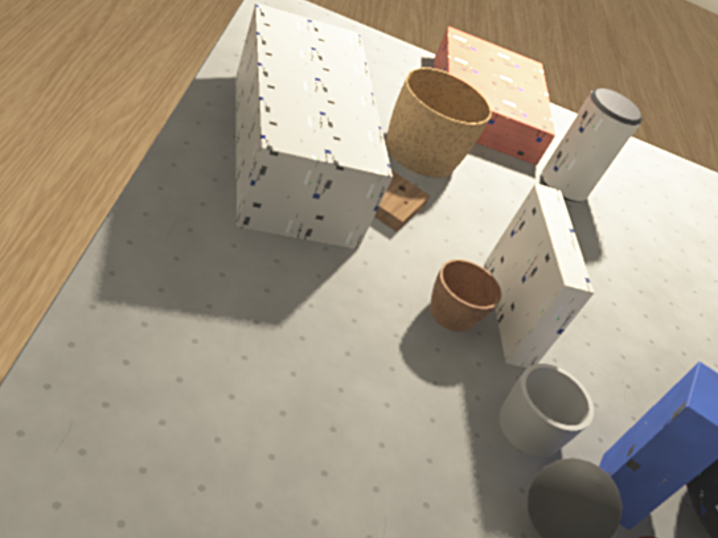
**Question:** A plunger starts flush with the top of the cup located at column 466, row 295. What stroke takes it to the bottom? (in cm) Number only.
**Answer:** 3.8

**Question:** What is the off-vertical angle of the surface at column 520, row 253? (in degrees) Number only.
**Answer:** 0

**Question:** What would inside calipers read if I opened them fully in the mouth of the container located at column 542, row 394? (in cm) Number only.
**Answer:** 5.7

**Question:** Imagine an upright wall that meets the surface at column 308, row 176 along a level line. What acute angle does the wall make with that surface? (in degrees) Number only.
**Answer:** 0

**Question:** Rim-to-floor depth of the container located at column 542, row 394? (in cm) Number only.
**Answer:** 4.3

